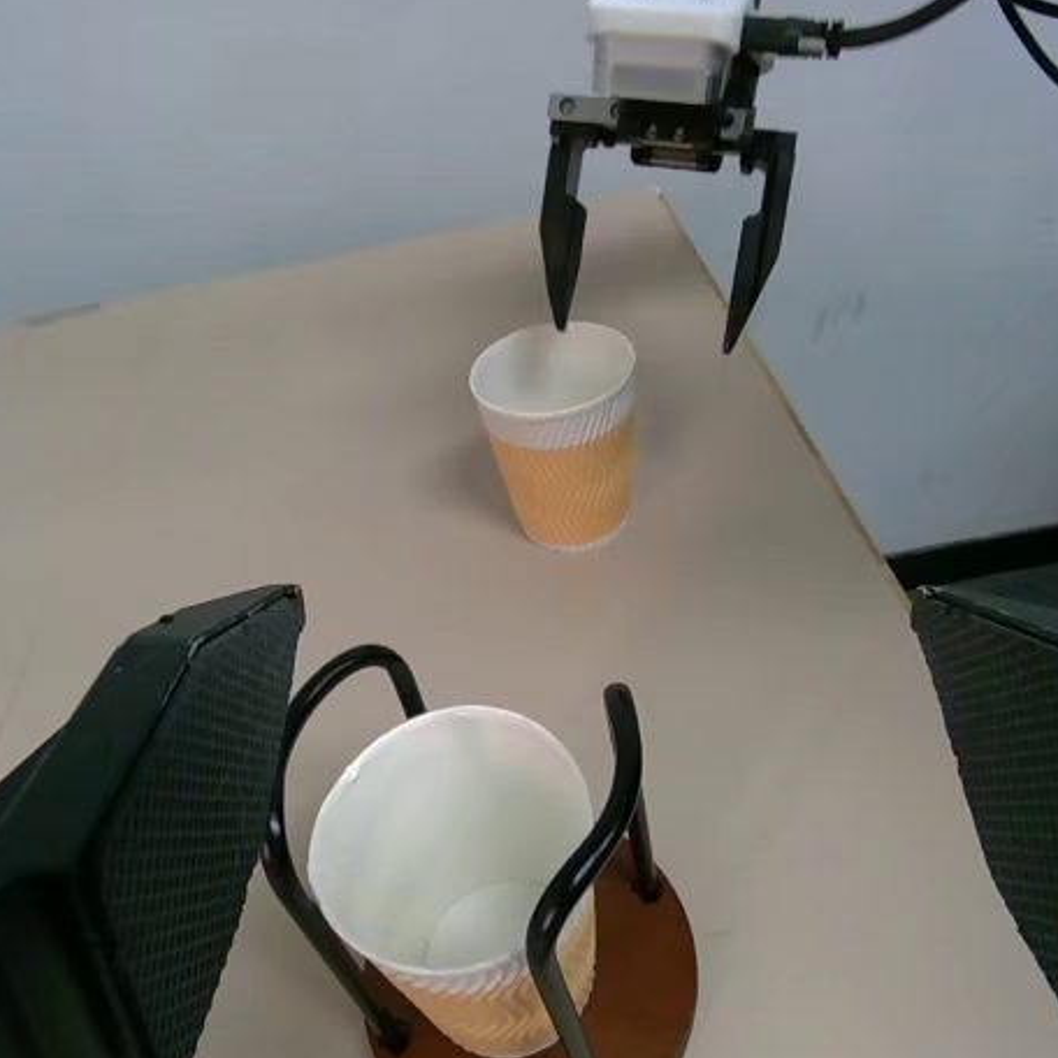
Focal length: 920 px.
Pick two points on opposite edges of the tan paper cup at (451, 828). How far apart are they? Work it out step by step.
Real span: about 7.5 cm
Edge pixels: (422, 1011), (471, 706)
Apparent span = sqrt((471 - 422)^2 + (1011 - 706)^2) = 309 px
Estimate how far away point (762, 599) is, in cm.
37.7
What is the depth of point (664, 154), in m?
0.345
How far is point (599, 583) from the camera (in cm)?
39.8
